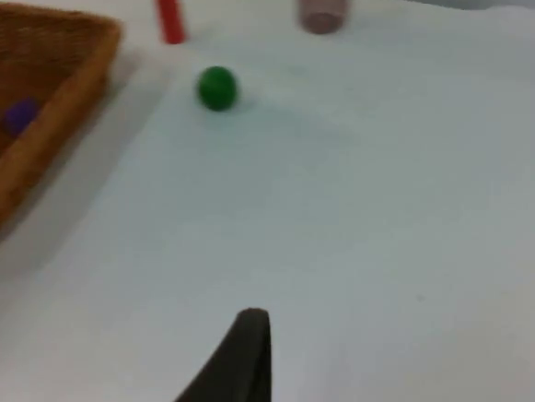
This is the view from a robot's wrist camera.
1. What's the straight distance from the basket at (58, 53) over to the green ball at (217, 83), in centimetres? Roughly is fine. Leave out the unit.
20
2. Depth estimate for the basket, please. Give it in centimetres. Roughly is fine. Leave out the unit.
64
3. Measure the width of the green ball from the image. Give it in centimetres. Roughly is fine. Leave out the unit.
4
